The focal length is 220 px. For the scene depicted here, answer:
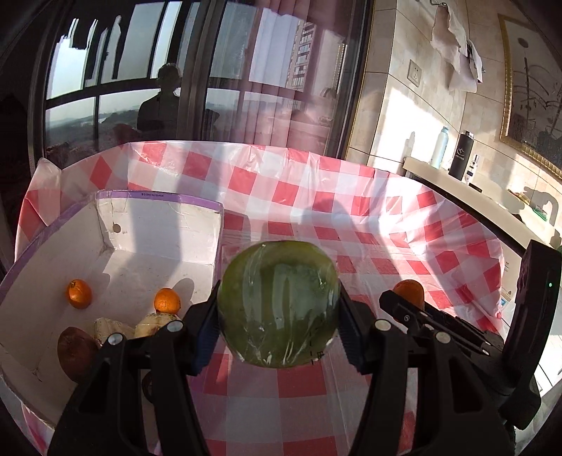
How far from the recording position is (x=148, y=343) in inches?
2.59

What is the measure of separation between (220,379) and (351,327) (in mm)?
196

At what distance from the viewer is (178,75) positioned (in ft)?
1.379

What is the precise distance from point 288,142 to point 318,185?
322 mm

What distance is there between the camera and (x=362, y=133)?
0.650 metres

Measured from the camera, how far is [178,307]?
0.789ft

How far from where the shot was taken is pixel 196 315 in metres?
0.082

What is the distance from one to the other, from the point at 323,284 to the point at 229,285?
4.0 cm

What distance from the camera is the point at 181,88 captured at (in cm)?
41.0

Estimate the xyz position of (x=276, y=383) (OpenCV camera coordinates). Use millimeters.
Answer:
(-5, 173, 203)

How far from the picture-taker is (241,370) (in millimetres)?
209

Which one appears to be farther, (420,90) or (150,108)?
(420,90)

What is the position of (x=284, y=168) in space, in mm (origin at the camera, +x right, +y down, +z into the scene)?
(10, -146, 492)

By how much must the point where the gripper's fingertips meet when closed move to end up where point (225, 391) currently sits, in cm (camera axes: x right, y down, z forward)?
(-6.0, 14.0, 5.2)

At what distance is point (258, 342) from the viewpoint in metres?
0.079

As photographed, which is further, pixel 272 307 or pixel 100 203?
pixel 100 203

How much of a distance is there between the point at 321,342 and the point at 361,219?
540mm

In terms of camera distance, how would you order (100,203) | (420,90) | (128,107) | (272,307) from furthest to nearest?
(420,90) → (128,107) → (100,203) → (272,307)

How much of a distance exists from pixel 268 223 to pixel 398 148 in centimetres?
59.0

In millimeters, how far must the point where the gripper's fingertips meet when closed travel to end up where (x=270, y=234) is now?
334

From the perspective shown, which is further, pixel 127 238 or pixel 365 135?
pixel 365 135

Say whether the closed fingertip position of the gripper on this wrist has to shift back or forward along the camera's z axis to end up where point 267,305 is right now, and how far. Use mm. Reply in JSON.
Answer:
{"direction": "back", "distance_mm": 50}

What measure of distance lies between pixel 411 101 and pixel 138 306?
979 millimetres

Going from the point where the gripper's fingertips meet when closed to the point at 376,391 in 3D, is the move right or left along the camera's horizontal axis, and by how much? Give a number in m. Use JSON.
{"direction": "right", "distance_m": 0.027}

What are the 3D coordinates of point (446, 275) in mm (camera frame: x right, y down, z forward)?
(434, 117, 433)

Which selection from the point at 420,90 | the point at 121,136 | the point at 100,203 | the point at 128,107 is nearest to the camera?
the point at 100,203

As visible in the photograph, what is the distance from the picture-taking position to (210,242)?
1.061 feet
